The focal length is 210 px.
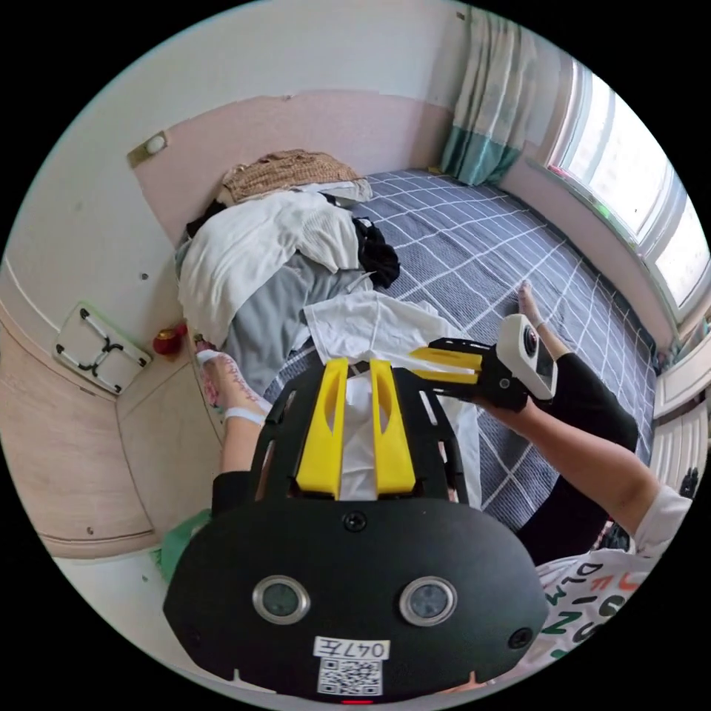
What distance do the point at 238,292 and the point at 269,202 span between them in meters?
0.330

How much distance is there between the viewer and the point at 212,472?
800 mm

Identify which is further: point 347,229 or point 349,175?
point 349,175

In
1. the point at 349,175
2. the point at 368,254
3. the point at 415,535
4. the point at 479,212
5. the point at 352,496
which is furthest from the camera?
the point at 479,212

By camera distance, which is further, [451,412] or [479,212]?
[479,212]

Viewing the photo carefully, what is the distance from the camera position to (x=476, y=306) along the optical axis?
608 mm

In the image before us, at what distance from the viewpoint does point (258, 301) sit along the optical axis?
1.476 ft

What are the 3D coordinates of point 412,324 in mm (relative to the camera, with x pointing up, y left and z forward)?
(99, -147, 544)

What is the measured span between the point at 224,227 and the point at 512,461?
3.307 feet

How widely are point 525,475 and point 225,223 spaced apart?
1.084 meters

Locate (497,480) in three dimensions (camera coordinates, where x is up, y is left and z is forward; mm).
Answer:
(-311, -364, 416)

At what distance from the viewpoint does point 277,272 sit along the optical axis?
18.15 inches

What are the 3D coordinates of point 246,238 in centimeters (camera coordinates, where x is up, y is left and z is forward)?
(30.9, 28.3, 43.0)

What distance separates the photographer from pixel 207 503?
2.405 feet

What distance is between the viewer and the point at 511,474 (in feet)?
1.373

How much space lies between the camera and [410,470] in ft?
0.214

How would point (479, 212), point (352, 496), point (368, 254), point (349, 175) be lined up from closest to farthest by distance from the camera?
point (352, 496), point (368, 254), point (349, 175), point (479, 212)

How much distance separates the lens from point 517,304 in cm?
62.8

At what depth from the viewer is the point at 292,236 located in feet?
1.519

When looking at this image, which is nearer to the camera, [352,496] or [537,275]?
[352,496]

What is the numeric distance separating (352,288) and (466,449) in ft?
1.703

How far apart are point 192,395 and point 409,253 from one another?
1.299m

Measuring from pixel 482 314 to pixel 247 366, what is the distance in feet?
2.299
